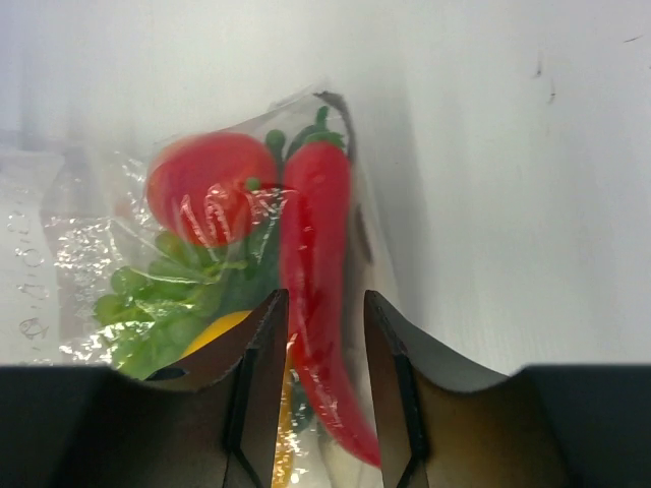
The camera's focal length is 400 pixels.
Were the red tomato at (x=204, y=197) moved across to the gripper's other side, would it appear right of the gripper in the image?
yes

With the origin at the red pepper at (x=317, y=172) and x increasing to the left in the image, is the red tomato at (x=204, y=197)'s x coordinate positive or negative?
positive

